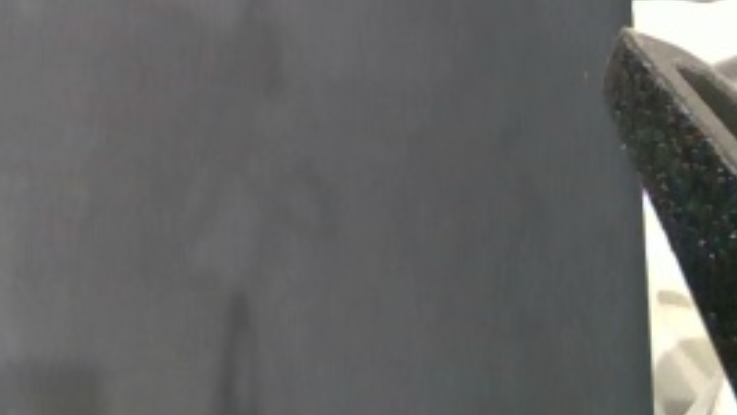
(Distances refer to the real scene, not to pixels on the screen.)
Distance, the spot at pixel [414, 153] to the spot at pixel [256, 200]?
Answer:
2.9 inches
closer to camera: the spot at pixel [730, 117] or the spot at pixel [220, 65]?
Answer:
the spot at pixel [730, 117]
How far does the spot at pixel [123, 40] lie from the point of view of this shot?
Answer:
13.8 inches
